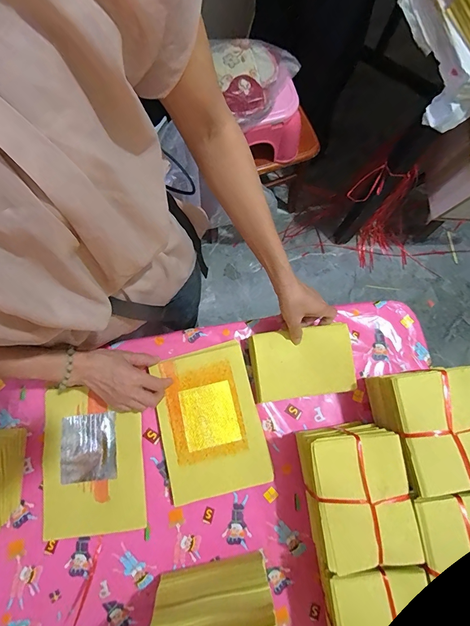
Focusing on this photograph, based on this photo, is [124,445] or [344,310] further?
[344,310]

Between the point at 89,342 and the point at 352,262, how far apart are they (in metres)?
1.223

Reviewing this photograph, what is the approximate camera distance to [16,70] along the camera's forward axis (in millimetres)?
170

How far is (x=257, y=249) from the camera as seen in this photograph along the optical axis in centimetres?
46.3

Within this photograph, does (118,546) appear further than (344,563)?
Yes

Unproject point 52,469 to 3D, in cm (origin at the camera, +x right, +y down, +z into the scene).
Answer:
(-29.2, 25.0, 52.3)

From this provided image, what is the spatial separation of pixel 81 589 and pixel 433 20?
1.264m

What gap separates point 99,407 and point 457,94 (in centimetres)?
92.8

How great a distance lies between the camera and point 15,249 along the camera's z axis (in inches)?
9.38

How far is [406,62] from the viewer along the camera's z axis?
1.285 metres

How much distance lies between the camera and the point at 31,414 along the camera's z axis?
0.554m

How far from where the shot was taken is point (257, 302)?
138.1cm

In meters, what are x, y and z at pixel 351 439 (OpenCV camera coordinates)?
(0.162, 0.176, 0.453)

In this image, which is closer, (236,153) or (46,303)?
(46,303)

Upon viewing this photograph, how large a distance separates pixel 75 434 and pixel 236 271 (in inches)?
38.42

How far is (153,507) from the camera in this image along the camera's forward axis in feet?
1.751

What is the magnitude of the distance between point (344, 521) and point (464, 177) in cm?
105.9

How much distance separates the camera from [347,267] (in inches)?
55.73

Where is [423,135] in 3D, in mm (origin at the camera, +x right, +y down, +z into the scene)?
(749, -704, 1296)

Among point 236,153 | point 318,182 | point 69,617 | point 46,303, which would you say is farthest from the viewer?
point 318,182

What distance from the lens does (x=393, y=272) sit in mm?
1414

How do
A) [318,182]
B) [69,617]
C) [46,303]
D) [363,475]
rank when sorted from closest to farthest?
[46,303]
[363,475]
[69,617]
[318,182]

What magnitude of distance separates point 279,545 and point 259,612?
130 millimetres
